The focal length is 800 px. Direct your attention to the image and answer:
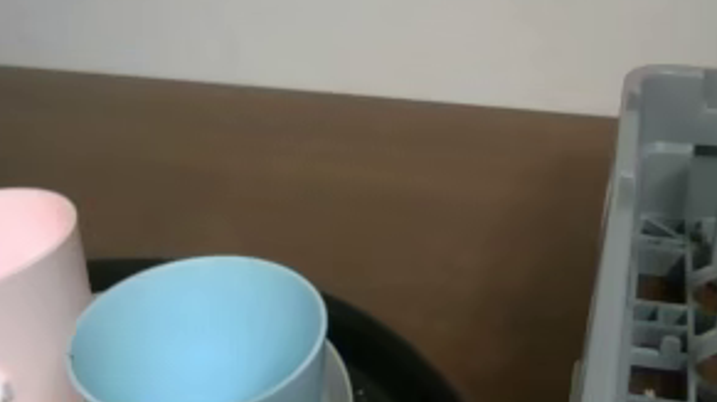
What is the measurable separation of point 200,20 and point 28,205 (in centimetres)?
37.3

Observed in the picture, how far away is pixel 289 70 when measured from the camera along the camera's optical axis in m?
0.675

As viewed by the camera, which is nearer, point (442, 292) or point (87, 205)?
point (442, 292)

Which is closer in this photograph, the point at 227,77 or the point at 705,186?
the point at 705,186

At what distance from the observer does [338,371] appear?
0.336 m

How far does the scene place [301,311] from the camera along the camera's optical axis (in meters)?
0.268

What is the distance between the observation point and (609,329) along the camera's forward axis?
0.727ft

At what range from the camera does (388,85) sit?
2.143 feet

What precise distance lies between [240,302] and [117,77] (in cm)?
49.5

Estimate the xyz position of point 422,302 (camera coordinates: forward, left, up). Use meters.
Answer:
(0.415, -0.034, -0.052)

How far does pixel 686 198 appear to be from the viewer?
1.387 ft

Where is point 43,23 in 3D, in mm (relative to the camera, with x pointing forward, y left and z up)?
(732, 265, 152)

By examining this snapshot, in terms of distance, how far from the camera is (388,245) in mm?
464

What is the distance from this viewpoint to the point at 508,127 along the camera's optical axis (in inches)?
23.52

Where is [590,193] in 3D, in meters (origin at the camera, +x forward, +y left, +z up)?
(0.500, -0.150, 0.005)

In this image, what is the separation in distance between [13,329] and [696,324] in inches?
11.08

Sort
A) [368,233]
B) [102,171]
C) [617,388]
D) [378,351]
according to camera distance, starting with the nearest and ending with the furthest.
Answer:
1. [617,388]
2. [378,351]
3. [368,233]
4. [102,171]

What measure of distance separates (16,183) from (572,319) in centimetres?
38.0

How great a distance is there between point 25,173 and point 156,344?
0.338m

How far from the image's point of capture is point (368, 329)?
355mm

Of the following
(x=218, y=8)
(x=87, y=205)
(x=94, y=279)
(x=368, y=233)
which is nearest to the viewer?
(x=94, y=279)

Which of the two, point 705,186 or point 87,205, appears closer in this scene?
point 705,186
